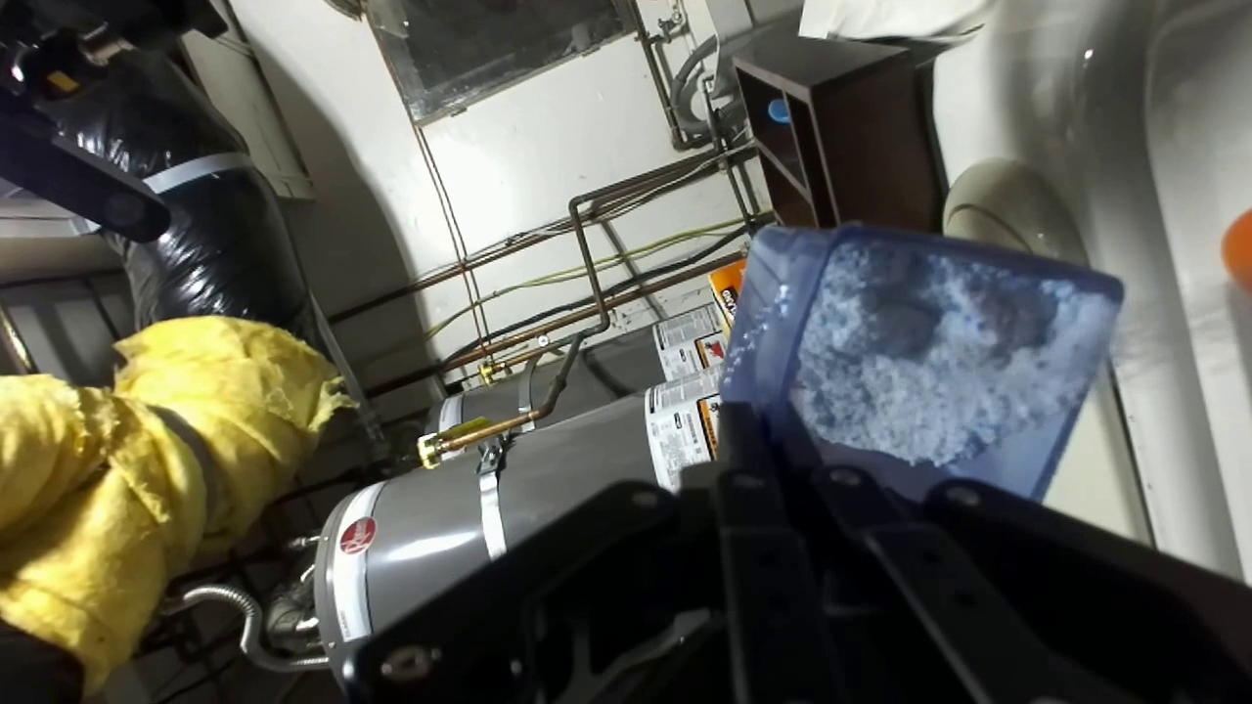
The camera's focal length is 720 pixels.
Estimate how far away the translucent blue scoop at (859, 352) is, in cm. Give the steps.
Actual span ≈ 7.8 cm
Endpoints: (734, 326), (1082, 400)
Span in pixels = √((1082 − 734)² + (400 − 326)²) = 356 px
Distance = focal length × actual span / span in pixels = 720 × 7.8 / 356 = 15.8 cm
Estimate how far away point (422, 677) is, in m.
0.08
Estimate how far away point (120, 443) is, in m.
1.53
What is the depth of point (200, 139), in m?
2.12
